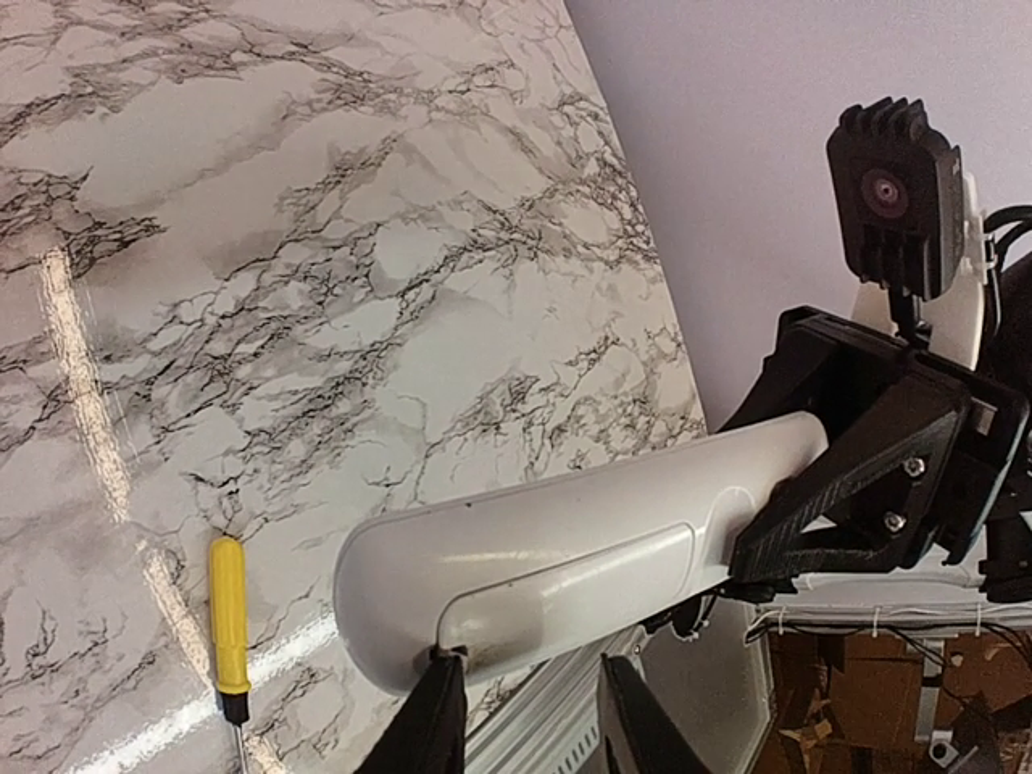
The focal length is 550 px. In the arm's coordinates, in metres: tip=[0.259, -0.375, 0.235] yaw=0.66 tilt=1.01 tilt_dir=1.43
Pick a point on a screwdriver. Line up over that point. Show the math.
Screwdriver: pixel (228, 552)
Where the gripper would land: (500, 673)
Offset right in the image ≈ 0.009 m (measured parallel to the ground, though from here the point appears left of the landing spot)
Offset up in the image ≈ 0.010 m
Image right, in the arm's axes = (cos(yaw), sin(yaw)) = (cos(0.66), sin(0.66)) = (0.790, 0.613)
Image up, in the arm's axes = (-sin(yaw), cos(yaw)) = (-0.613, 0.790)
Move = offset right · image right + offset up · image up = 0.009 · (0.790, 0.613) + 0.010 · (-0.613, 0.790) = (0.001, 0.013) m
New position = tip + move = (0.259, -0.375) + (0.001, 0.013) = (0.260, -0.362) m
Distance to move = √(0.001² + 0.013²) = 0.013 m
Already lined up (within 0.02 m)? 0.013 < 0.02, so yes
